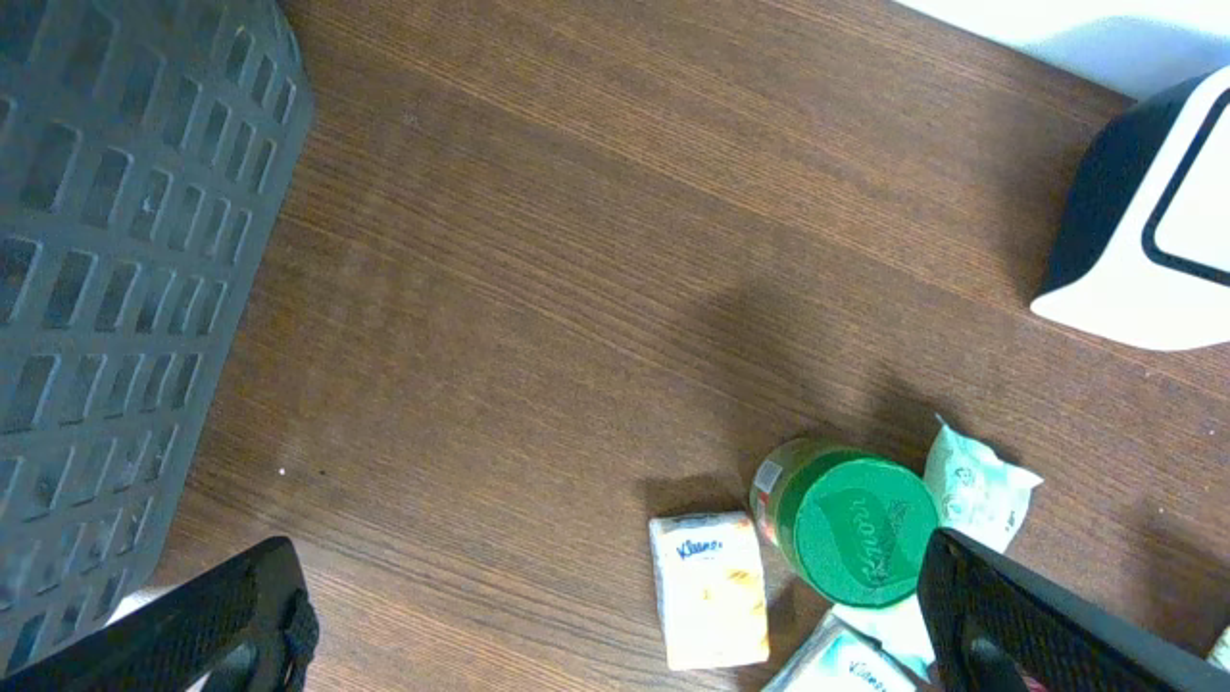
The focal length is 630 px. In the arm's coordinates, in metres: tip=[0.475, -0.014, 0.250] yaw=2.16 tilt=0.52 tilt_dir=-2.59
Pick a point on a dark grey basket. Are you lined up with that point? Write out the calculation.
Dark grey basket: pixel (156, 95)
Going straight down, the gripper lands at: (602, 437)
Error right in the picture ≈ -0.164 m
Error up in the picture ≈ 0.131 m
Picture right, in the arm's axes = (cos(yaw), sin(yaw)) = (cos(2.16), sin(2.16)) = (-0.556, 0.831)
Picture up, in the arm's axes = (-sin(yaw), cos(yaw)) = (-0.831, -0.556)
Move = error right * picture right + error up * picture up = -0.164 * (-0.556, 0.831) + 0.131 * (-0.831, -0.556) = (-0.018, -0.209) m
New position = tip + move = (0.475, -0.014) + (-0.018, -0.209) = (0.457, -0.223) m
Distance to move = sqrt((-0.018)^2 + (-0.209)^2) = 0.210 m
Lined up (within 0.02 m)? 0.210 >= 0.02, so no
